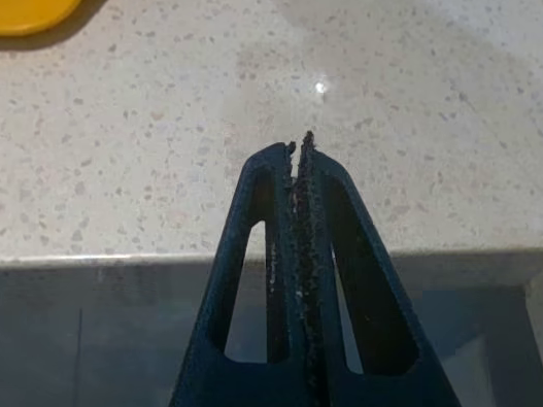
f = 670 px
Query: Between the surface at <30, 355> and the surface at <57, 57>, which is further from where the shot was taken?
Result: The surface at <30, 355>.
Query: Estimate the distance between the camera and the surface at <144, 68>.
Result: 26.4 cm.
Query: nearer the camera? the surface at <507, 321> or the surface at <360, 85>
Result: The surface at <360, 85>.
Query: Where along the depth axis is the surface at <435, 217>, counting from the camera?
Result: 24.4 cm.
